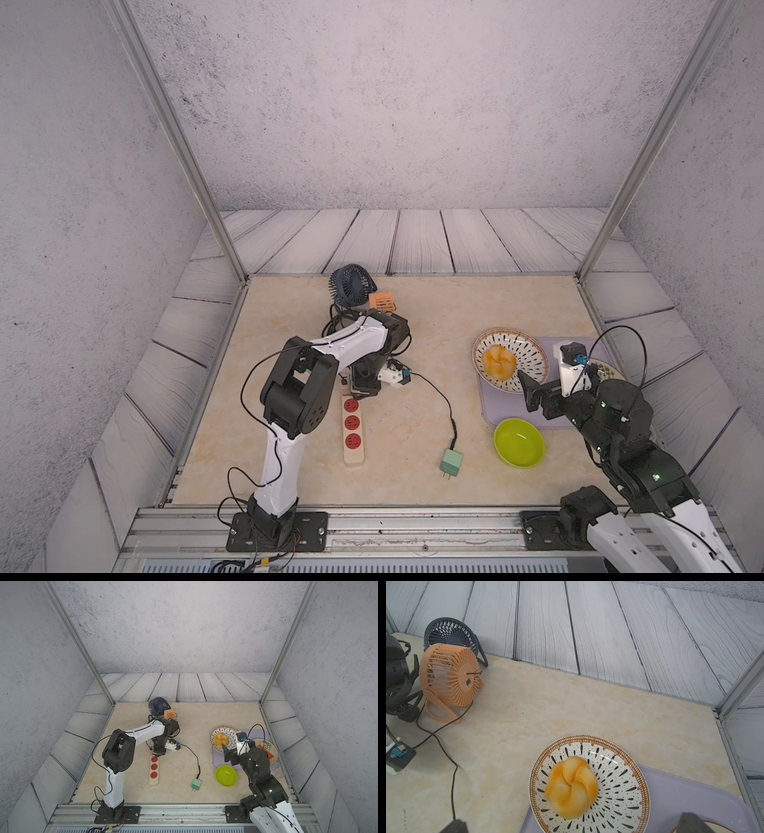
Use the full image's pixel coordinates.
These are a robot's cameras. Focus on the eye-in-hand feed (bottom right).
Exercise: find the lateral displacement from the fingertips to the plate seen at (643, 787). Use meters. right 0.132 m
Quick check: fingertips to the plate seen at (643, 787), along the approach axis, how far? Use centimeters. 18.6 cm
